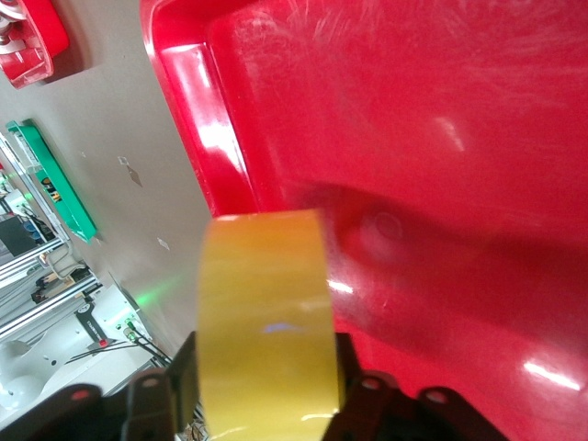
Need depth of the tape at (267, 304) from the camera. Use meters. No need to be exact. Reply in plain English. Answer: Looking through the camera, the tape at (267, 304) is about 0.13 m away.
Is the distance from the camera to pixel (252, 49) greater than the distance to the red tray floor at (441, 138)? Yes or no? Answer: yes
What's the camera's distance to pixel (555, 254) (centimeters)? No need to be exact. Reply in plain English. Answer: The depth of pixel (555, 254) is 13 cm.
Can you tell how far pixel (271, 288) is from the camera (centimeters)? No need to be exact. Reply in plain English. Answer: Pixel (271, 288) is at a depth of 13 cm.
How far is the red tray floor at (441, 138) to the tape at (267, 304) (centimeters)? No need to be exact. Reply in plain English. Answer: A string stretched from the red tray floor at (441, 138) to the tape at (267, 304) would measure 9 cm.
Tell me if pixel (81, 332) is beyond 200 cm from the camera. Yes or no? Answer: no
